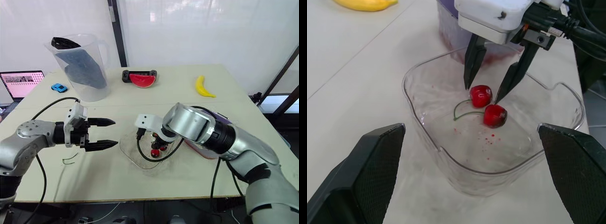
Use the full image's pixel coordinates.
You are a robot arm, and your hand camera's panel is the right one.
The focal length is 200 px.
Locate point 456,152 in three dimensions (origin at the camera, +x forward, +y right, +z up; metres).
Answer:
(0.235, 0.000, -0.048)

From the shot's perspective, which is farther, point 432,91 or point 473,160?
point 432,91

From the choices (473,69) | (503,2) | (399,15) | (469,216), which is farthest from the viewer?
(399,15)

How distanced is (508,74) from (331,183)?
0.21m

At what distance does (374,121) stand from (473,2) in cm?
19.5

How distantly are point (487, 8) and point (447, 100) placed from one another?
17.8 centimetres

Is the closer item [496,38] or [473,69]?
[496,38]

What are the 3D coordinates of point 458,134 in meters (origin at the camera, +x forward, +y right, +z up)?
(0.252, 0.002, -0.029)

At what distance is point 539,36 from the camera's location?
0.16 m

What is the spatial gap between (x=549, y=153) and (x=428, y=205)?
0.15 meters

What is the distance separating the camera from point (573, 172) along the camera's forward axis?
7.2cm

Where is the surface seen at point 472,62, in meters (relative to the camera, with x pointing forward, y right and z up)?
(0.246, 0.020, 0.061)

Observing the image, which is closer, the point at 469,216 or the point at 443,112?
the point at 469,216

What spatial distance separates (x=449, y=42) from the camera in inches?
14.23

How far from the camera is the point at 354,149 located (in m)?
0.07

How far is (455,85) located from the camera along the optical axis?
305 millimetres

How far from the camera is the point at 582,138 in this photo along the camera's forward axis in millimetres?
73

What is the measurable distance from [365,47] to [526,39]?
1.030 feet

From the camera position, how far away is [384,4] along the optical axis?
0.47 m

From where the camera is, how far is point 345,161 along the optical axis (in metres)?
0.06

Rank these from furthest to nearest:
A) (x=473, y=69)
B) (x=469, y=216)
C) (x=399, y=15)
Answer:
(x=399, y=15)
(x=473, y=69)
(x=469, y=216)

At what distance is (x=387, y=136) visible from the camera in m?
0.08

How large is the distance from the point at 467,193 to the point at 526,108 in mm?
153
